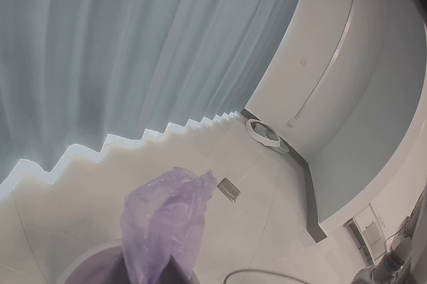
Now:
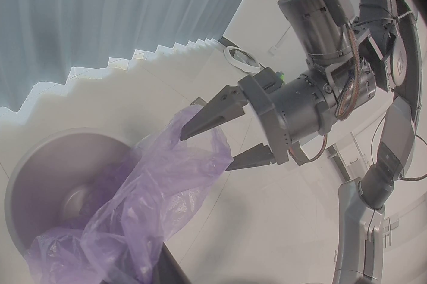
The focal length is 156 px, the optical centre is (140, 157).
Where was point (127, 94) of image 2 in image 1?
[159, 170]
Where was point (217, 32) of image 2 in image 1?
[240, 106]
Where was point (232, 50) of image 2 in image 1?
[253, 123]
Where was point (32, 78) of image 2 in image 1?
[70, 139]
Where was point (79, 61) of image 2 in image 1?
[116, 129]
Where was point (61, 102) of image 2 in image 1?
[93, 169]
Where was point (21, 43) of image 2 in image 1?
[66, 104]
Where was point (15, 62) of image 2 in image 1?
[57, 122]
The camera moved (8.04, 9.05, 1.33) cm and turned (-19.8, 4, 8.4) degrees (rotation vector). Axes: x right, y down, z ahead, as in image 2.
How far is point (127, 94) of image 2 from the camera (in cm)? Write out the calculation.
Match in image 1: (159, 170)
Lens distortion: small
Corrected for the turn = (159, 170) rotated by (19.8, -4, -8.4) degrees = (146, 113)
Shift in x = 146 - 127 = 19 px
Pixels from centre = 146 - 140 = 6 px
Depth = (focal length * move right - pixels from centre * move ahead) / shift = (156 * 8.04 - 6 * 1.33) / 19 = (1254.24 - 7.98) / 19 = 1246.26 / 19 = 65.6 cm
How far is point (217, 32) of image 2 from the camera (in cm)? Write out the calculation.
Match in image 1: (240, 106)
Lens distortion: too large to triangulate
Depth ~ 126.4 cm
